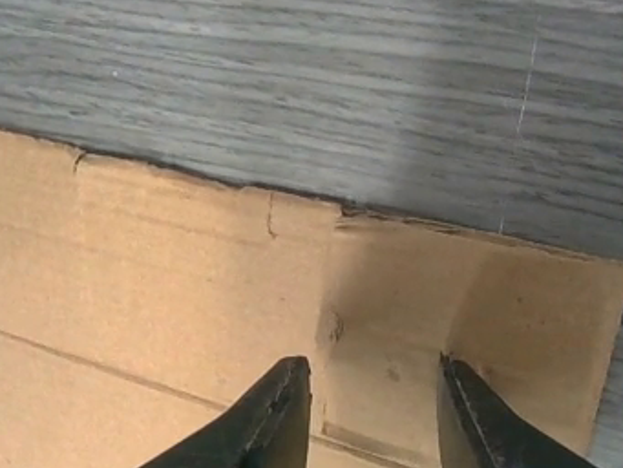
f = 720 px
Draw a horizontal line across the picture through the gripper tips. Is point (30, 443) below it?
yes
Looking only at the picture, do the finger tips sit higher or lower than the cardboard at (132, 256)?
lower
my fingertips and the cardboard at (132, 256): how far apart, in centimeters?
about 6.8 centimeters
